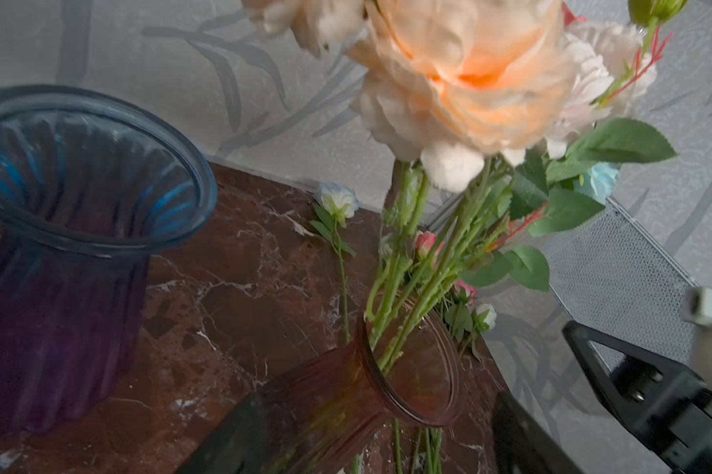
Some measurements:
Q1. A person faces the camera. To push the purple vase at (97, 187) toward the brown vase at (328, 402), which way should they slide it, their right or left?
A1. Left

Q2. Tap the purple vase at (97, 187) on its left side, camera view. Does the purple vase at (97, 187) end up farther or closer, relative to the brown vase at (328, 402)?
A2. Closer

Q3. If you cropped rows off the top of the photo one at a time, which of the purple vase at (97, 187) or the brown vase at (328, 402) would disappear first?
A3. The purple vase

